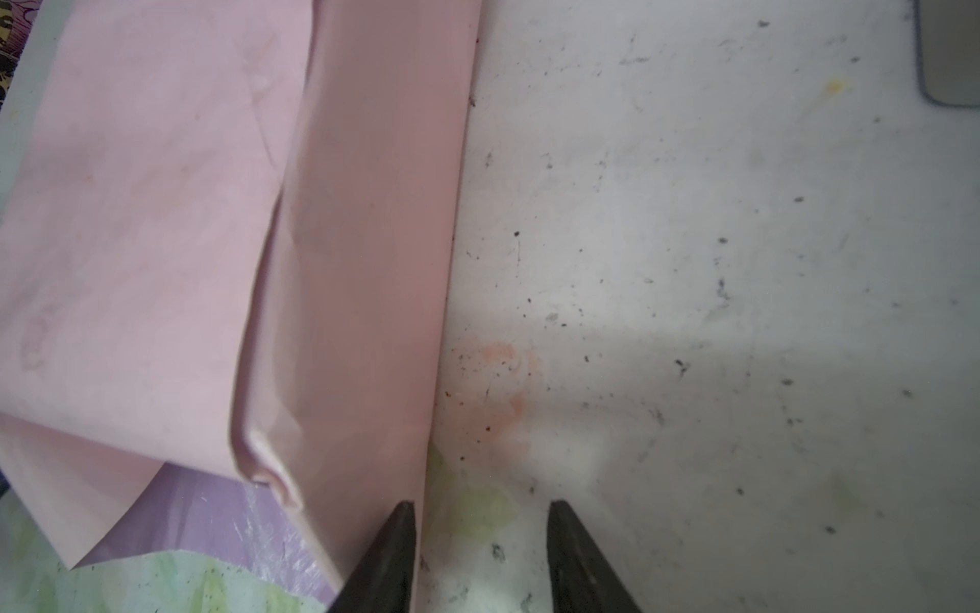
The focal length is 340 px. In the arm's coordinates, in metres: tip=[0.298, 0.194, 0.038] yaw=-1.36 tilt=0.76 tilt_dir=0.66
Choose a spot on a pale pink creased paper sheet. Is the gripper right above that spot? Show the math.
Pale pink creased paper sheet: at (134, 235)
Where the gripper would land: (508, 495)
Gap right in the image ≈ -0.074 m
Gap up in the image ≈ 0.070 m
Image right, in the arm's axes = (cos(yaw), sin(yaw)) = (cos(-1.36), sin(-1.36)) = (0.209, -0.978)
Image up, in the arm's axes = (-sin(yaw), cos(yaw)) = (0.978, 0.209)
Move = gap right × image right + gap up × image up = -0.074 × (0.209, -0.978) + 0.070 × (0.978, 0.209) = (0.053, 0.087) m
Goal = tip + move = (0.298, 0.194) + (0.053, 0.087) = (0.351, 0.281) m
Length of the move = √(0.053² + 0.087²) = 0.102 m
Lined up (within 0.02 m)? 0.102 ≥ 0.02, so no
